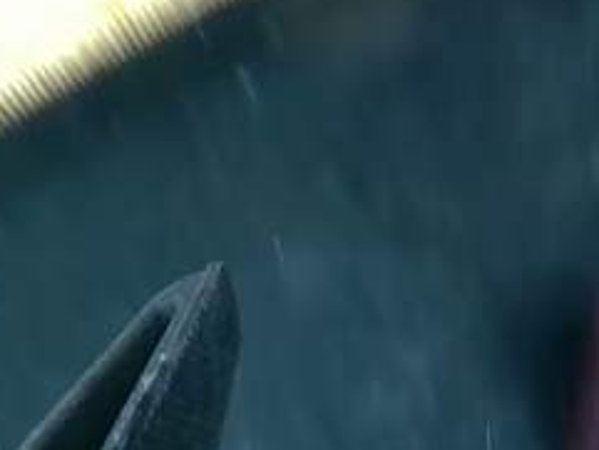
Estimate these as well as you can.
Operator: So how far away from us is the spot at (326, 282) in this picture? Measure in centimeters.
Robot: Depth: 26.0 cm.
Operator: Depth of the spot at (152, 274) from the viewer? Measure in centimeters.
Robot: Looks like 26.9 cm.
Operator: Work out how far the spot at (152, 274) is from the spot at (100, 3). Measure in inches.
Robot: Around 3.4 in, point to point.
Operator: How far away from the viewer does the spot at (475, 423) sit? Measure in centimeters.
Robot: 25.8 cm from the camera.
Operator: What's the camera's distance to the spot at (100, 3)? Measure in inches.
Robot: Estimated at 8.7 in.
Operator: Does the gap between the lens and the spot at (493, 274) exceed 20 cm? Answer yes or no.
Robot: yes
